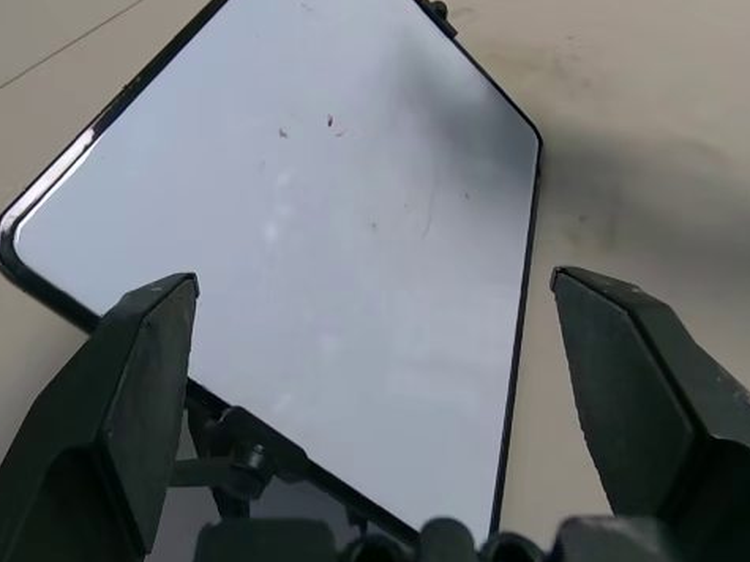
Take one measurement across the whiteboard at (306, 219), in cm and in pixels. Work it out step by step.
True size ~ 19.2 cm
Opposite edges: (158, 73), (505, 414)
Size in the image = sqrt((505 - 158)**2 + (414 - 73)**2) = 487 px
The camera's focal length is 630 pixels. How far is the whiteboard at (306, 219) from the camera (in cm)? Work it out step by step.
Distance from the camera = focal length * true size / size in the image = 630 * 19.2 / 487 = 24.8 cm
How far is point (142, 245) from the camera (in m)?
0.185
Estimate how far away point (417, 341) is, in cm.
24.9
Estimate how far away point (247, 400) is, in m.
0.187
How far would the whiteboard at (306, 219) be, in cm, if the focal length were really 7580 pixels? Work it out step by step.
Distance from the camera = focal length * true size / size in the image = 7580 * 19.2 / 487 = 298.8 cm
